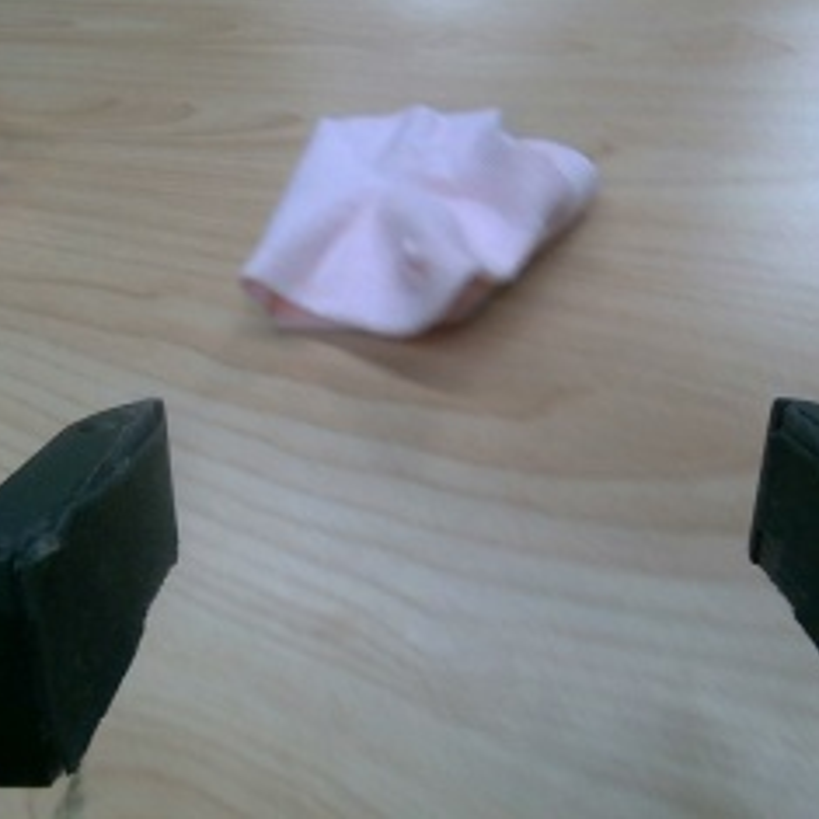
grip width for the fabric at pixel [426, 200] - 8.0 centimeters.
lens-to-fabric at pixel [426, 200] distance - 20.7 centimeters.
